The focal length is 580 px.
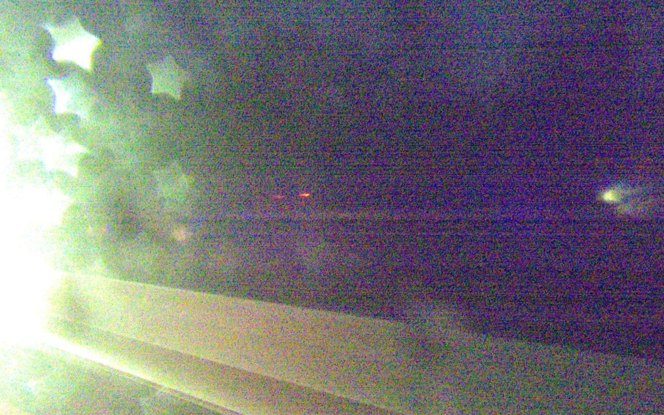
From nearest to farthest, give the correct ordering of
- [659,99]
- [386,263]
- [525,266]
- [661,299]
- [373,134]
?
[661,299] < [525,266] < [386,263] < [659,99] < [373,134]

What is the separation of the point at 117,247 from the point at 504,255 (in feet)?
16.8

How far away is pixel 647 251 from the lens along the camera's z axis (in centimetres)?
364

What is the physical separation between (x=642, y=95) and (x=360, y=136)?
20488 mm

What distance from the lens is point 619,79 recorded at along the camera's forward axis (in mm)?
31197

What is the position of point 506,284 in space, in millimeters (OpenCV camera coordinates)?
(1123, 482, 3712)

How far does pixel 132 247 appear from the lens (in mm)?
7408

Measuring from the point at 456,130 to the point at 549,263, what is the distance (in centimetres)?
3632

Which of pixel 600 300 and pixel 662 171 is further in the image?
pixel 662 171

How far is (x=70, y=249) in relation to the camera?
7780mm

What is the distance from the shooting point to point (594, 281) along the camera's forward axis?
348 centimetres

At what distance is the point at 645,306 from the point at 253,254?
352cm

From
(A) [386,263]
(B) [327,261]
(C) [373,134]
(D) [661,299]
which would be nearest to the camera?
(D) [661,299]

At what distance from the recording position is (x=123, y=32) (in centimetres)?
176

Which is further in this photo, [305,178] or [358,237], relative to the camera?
[305,178]

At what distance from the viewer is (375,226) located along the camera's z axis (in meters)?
5.41

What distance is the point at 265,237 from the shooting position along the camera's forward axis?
604 centimetres

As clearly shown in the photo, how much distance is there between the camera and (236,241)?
6.19m

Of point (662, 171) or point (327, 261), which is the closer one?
point (327, 261)

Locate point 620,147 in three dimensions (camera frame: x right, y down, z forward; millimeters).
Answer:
(15741, -3210, 31322)

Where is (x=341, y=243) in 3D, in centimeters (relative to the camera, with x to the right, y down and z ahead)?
(8, 33, 537)

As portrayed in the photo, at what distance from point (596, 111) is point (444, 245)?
3196 centimetres

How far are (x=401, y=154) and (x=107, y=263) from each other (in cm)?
3423
